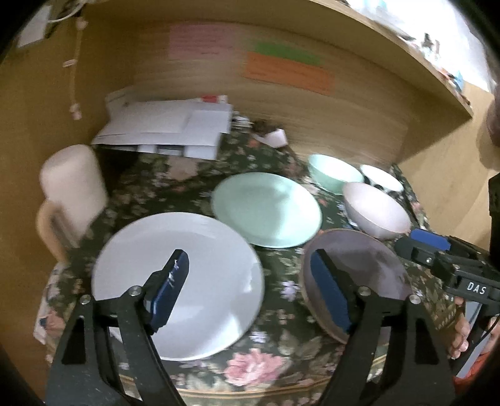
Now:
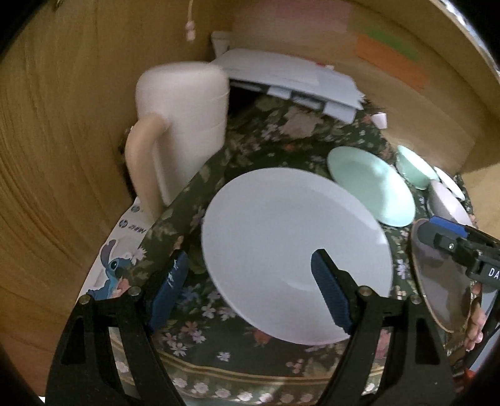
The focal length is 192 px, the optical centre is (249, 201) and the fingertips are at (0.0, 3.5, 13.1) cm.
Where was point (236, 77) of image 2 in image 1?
[112, 143]
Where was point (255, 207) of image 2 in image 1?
[135, 252]
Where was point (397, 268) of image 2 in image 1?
[281, 291]
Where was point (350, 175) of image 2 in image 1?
[241, 203]
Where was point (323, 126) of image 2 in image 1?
[205, 163]
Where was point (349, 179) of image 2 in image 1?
[239, 207]
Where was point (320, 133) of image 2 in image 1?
[205, 170]
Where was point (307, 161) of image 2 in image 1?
[194, 199]
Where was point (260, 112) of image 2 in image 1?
[145, 164]
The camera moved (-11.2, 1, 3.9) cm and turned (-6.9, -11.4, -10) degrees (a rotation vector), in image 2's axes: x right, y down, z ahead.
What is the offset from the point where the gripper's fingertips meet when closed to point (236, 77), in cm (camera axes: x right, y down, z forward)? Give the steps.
In image 1: (112, 143)
Lens distortion: too large to triangulate
Estimated depth ≈ 19.3 cm
Right of the camera ≈ -1.6 cm
Down from the camera ≈ -14.6 cm
From the fingertips = (right, down, depth) − fingertips = (-1.6, -14.6, 19.3) − (0.0, 3.5, 13.1) = (-1.6, -18.1, 6.2) cm
Would the fingertips close on that exact spot? no
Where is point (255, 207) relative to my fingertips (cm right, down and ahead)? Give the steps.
In image 1: (135, 252)
Lens distortion: too large to triangulate
Estimated depth ≈ 19.5 cm
Right of the camera = (x − centre x) × depth ÷ focal length = (255 − 249) × 19.5 ÷ 192 = 0.6 cm
Down from the camera = (y − centre y) × depth ÷ focal length = (207 − 201) × 19.5 ÷ 192 = 0.6 cm
From the fingertips = (right, down, depth) − fingertips = (0.6, 0.6, 19.5) − (0.0, 3.5, 13.1) = (0.6, -2.9, 6.4) cm
Would the fingertips close on that exact spot? no
